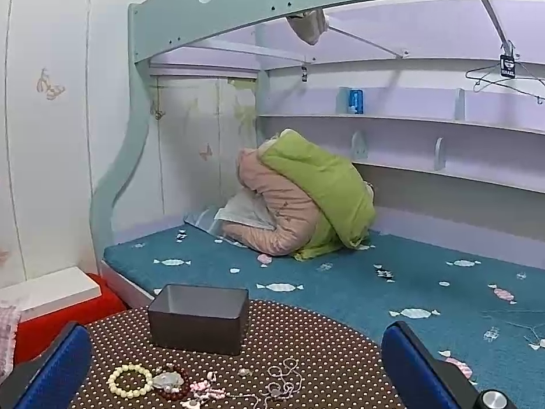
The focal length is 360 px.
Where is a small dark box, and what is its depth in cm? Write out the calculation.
Position in the image: (196, 318)
Opposite edges: (148, 315), (246, 322)
Size in pixels = sqrt((246 - 148)^2 + (322 - 315)^2) = 98 px
Physical size ≈ 14.9 cm
Depth = focal length * physical size / size in pixels = 360 * 14.9 / 98 = 54.7 cm
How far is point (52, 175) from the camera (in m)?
1.503
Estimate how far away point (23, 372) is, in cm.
7.6
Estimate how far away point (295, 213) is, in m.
1.542
